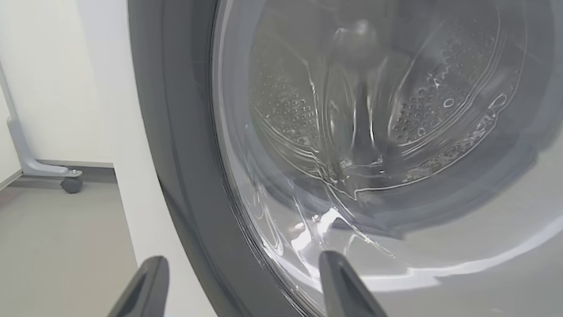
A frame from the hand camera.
**Question:** Compute the depth of the surface at (x=107, y=9) in camera coordinates. I need it in inches.
**Answer:** 14.1

**Question:** camera to the surface at (x=529, y=50) distance pls
I need it in inches.
**Answer:** 14.8

**Question:** Is the surface at (x=483, y=78) out past 36 in from the camera?
**Answer:** No.

**Question:** 6 in — is the surface at (x=508, y=63) closer than that to the camera?
**Answer:** No.

